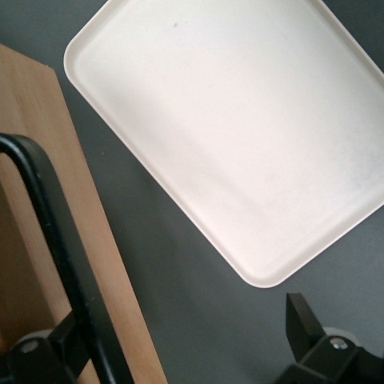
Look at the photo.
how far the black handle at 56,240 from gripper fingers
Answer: 74 mm
